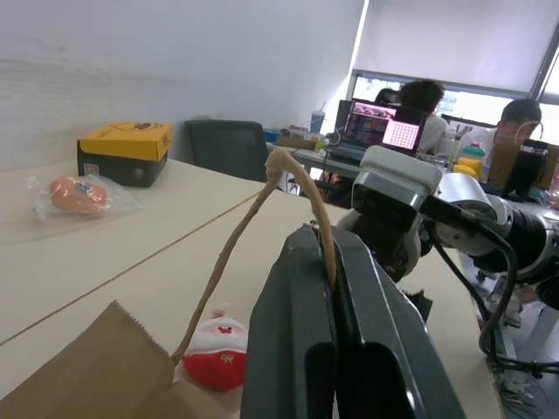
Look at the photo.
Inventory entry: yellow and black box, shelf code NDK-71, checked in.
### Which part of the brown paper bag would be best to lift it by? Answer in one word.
Handle

### Is the gap between the camera and point column 536, row 269 smaller than 60 centimetres?
Yes

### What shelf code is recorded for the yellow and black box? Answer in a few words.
NDK-71

### Could you estimate how far the spot at pixel column 380, row 133 is from the camera? Use cm.
About 138.8 centimetres from the camera.

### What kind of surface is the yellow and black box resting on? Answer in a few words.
A pale tabletop

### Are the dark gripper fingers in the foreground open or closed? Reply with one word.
Closed

### How far into the scene is point column 162, row 252, counting from the camera? Use cm.
About 49.5 centimetres.

